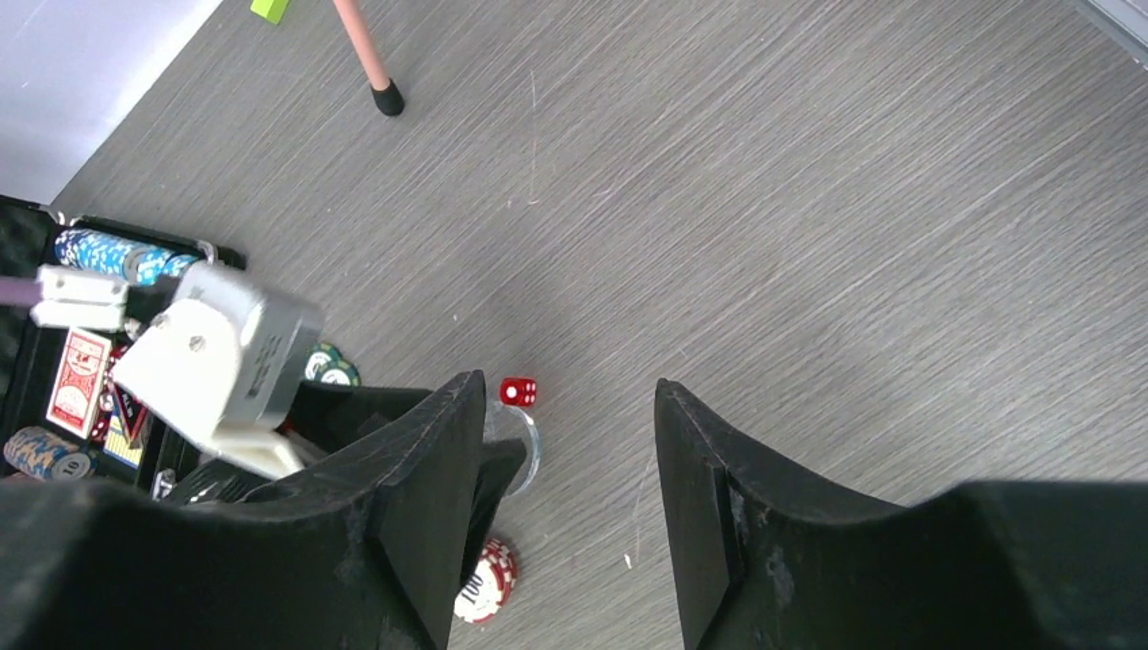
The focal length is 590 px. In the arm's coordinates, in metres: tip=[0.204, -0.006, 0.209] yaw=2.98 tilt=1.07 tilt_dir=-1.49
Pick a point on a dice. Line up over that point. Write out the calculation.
Dice: pixel (520, 389)
Going straight down, the gripper lands at: (717, 399)
Gap right in the picture ≈ -0.118 m
Gap up in the picture ≈ 0.007 m
Picture right, in the arm's axes = (cos(yaw), sin(yaw)) = (cos(2.98), sin(2.98)) = (-0.987, 0.161)
Picture up, in the arm's axes = (-sin(yaw), cos(yaw)) = (-0.161, -0.987)
Move = gap right × picture right + gap up × picture up = -0.118 × (-0.987, 0.161) + 0.007 × (-0.161, -0.987) = (0.115, -0.026) m
Goal = tip + move = (0.204, -0.006) + (0.115, -0.026) = (0.319, -0.032) m
Distance to move = √(0.115² + (-0.026)²) = 0.118 m
Lined up before the move (within 0.02 m)? 0.118 ≥ 0.02, so no
